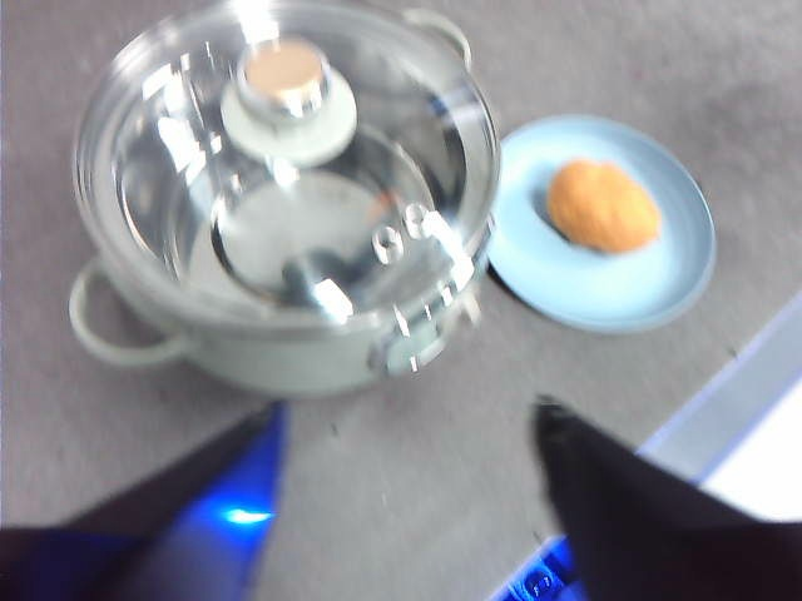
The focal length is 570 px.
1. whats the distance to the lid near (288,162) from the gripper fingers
20.2 centimeters
